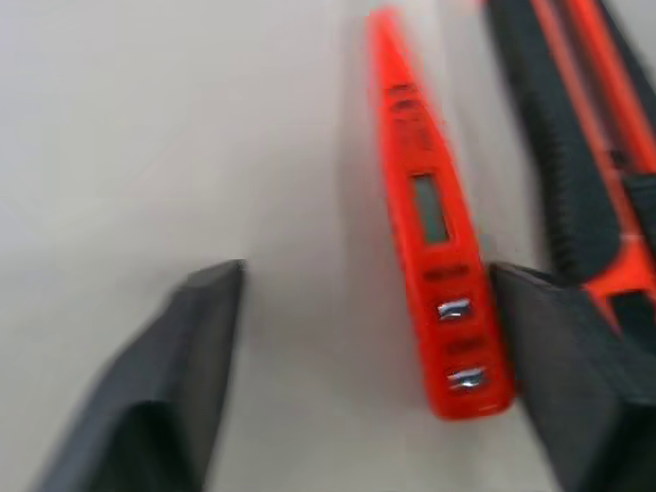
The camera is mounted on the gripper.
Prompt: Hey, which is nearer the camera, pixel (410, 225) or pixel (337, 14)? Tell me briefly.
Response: That's pixel (410, 225).

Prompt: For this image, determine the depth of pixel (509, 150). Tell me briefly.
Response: That's 0.116 m.

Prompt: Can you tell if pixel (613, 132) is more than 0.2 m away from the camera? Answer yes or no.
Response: no

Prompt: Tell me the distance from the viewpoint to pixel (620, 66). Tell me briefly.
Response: 0.109 m or so.

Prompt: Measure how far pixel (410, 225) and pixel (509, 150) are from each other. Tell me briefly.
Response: Best guess: 0.041 m.

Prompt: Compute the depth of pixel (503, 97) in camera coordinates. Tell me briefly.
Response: That's 0.121 m.

